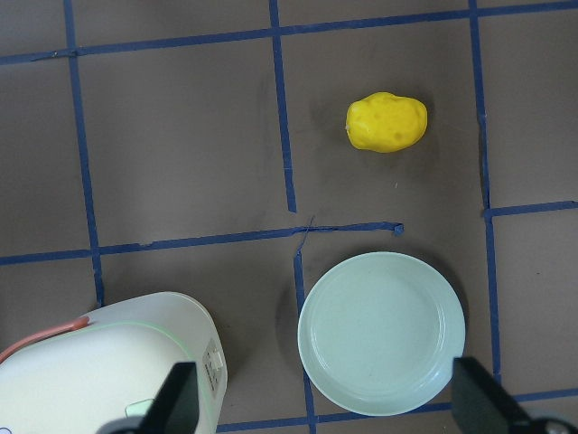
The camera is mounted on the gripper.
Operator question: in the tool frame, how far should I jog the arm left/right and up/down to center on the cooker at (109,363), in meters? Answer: In the gripper frame, pointing the fingers straight at the cooker at (109,363) calls for a shift of 0.159 meters to the left and 0.075 meters down.
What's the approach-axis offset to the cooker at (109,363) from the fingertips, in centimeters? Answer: That'd be 17.1 centimeters.
